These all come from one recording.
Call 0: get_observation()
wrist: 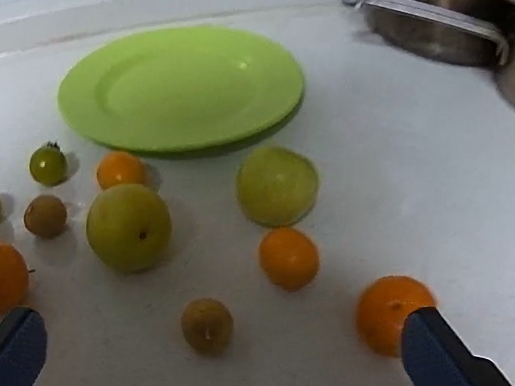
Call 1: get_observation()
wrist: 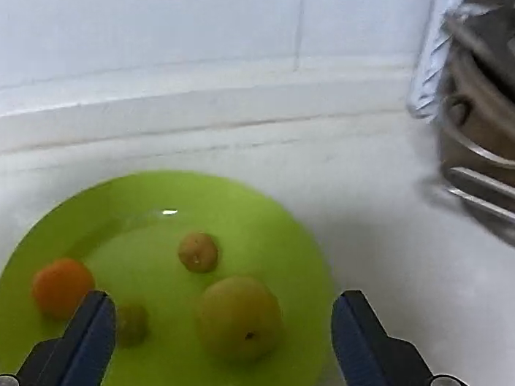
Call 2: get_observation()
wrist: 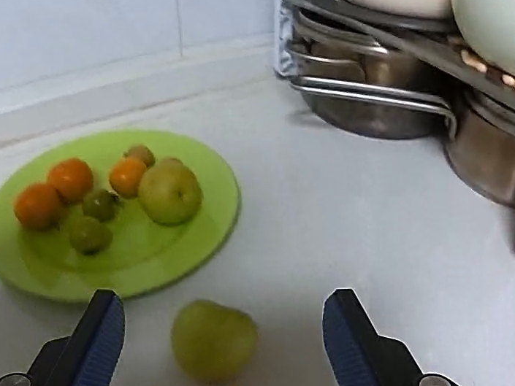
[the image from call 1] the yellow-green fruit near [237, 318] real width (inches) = 1.9
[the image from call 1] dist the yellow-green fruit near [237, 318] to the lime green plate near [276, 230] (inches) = 3.6
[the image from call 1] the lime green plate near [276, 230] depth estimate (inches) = 12.1
